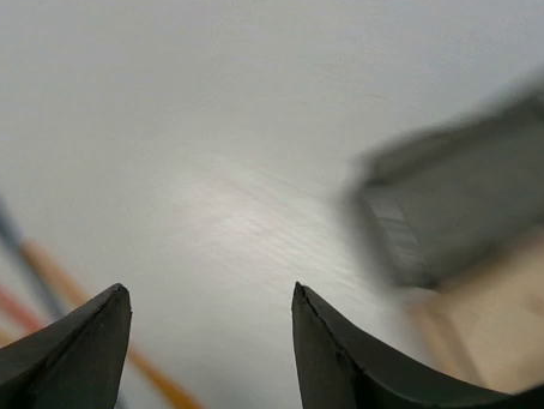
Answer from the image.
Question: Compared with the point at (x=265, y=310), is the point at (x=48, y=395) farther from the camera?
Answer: No.

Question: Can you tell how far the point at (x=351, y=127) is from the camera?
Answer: 0.338 meters.

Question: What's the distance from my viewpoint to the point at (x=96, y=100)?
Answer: 0.342 meters.

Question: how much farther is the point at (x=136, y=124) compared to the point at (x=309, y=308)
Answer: 0.217 meters.

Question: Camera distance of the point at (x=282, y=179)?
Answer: 0.329 meters.

